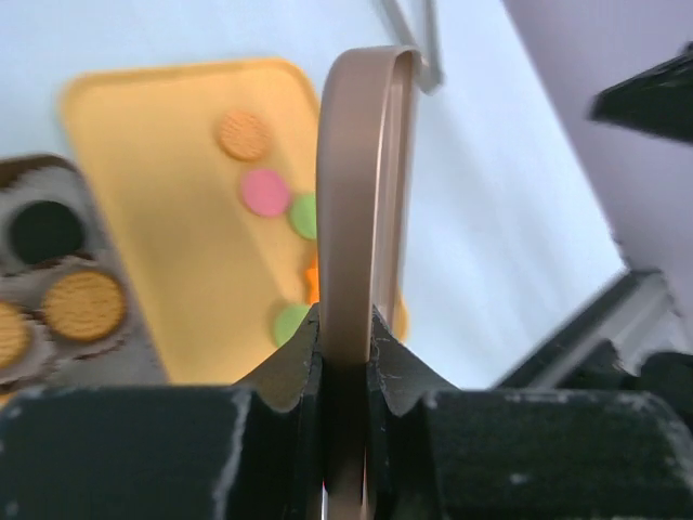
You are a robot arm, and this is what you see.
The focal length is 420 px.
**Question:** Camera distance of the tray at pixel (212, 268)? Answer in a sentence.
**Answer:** The tray at pixel (212, 268) lies at roughly 34.8 centimeters from the camera.

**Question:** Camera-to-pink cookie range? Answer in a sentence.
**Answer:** The distance between the lens and the pink cookie is 38.0 centimeters.

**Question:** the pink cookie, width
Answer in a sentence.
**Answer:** The pink cookie is roughly 4.4 centimeters across.

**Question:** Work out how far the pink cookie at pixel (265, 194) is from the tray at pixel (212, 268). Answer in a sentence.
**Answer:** Taking depth into account, the pink cookie at pixel (265, 194) and the tray at pixel (212, 268) are 8.2 centimeters apart.

